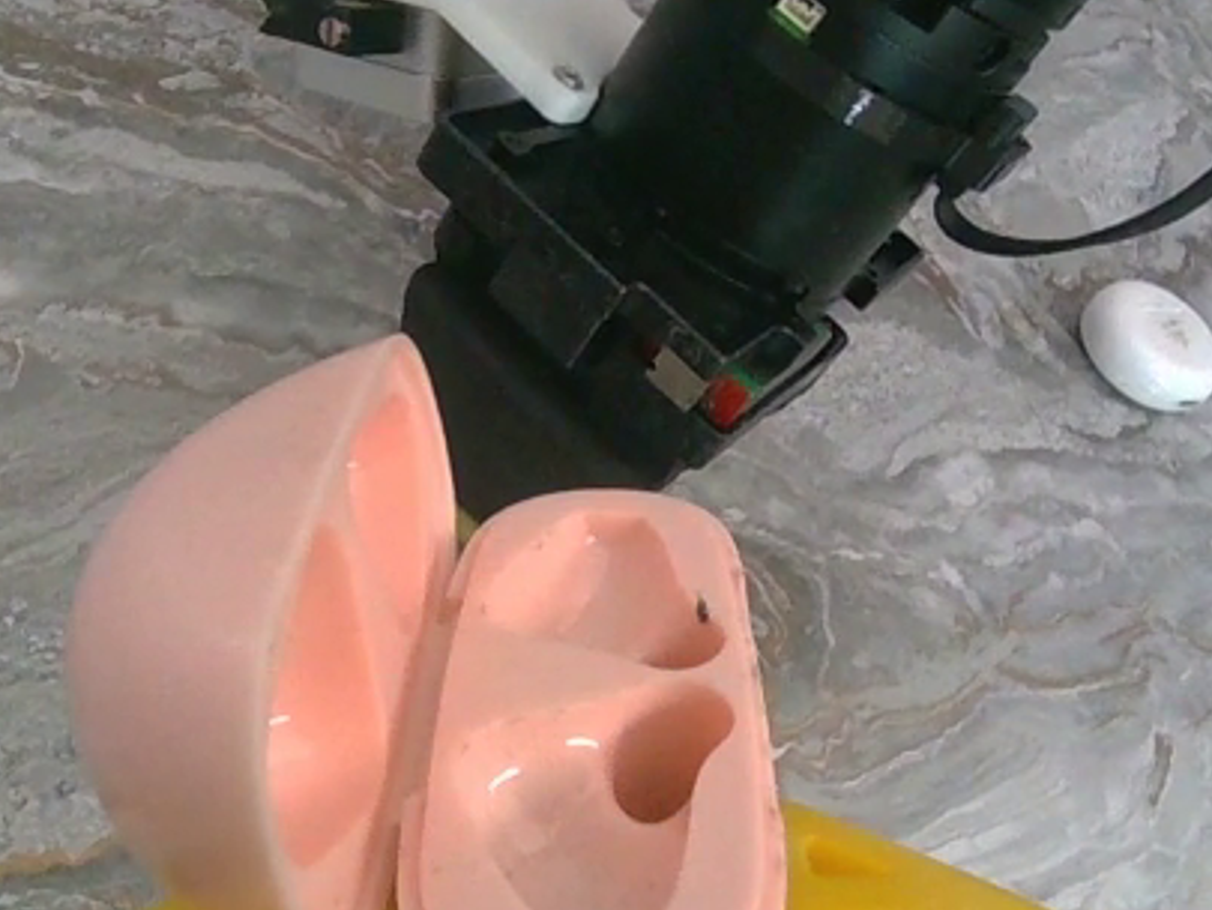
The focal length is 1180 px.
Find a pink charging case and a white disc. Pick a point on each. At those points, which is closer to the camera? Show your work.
Pink charging case: pixel (582, 839), depth ≈ 6.7 cm
White disc: pixel (1153, 345), depth ≈ 38.4 cm
Depths: 6.7 < 38.4
Answer: pink charging case
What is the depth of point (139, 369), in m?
0.268
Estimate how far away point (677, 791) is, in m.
0.074
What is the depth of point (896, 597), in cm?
30.9
